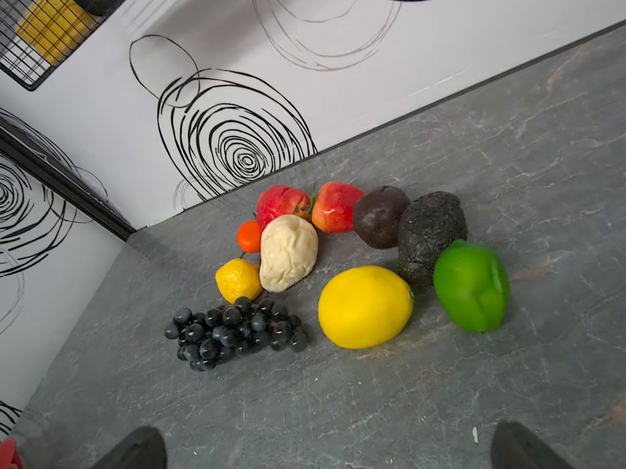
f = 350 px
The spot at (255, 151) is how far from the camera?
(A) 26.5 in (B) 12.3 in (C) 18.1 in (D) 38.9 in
(A) 26.5 in
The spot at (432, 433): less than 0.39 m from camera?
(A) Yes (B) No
(A) Yes
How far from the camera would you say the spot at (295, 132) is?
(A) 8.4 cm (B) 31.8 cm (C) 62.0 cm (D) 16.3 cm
(C) 62.0 cm
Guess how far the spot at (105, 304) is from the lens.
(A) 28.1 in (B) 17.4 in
(A) 28.1 in
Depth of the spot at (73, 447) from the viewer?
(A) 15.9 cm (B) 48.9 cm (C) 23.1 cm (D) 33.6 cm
(B) 48.9 cm
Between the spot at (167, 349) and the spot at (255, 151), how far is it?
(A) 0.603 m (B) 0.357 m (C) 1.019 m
(B) 0.357 m
